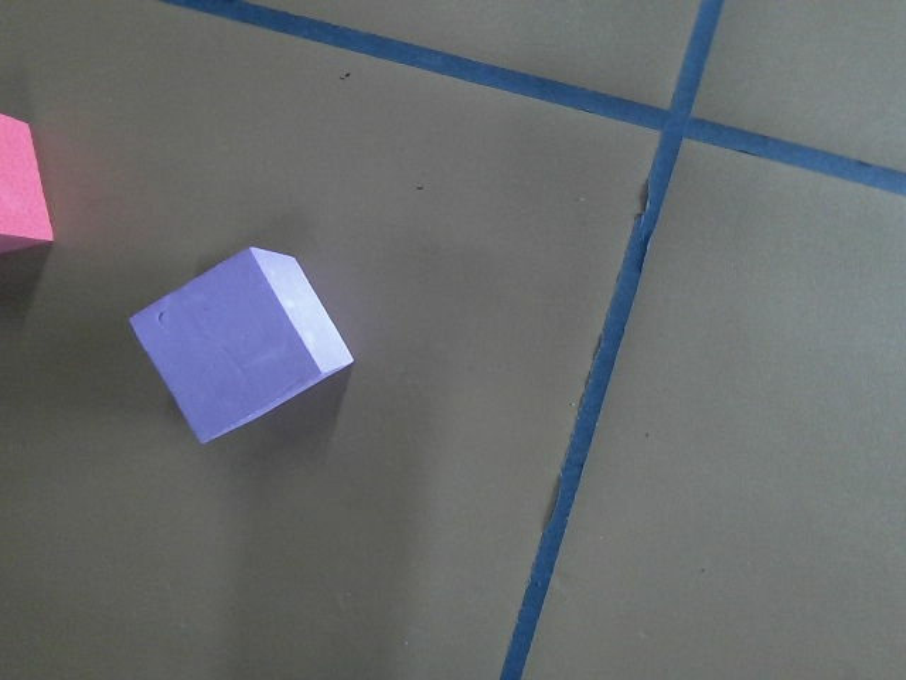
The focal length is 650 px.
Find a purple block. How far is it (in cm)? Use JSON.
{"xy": [244, 339], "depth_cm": 26.6}
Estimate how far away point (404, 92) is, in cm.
31.5
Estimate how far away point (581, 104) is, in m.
0.310
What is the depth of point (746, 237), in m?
0.309
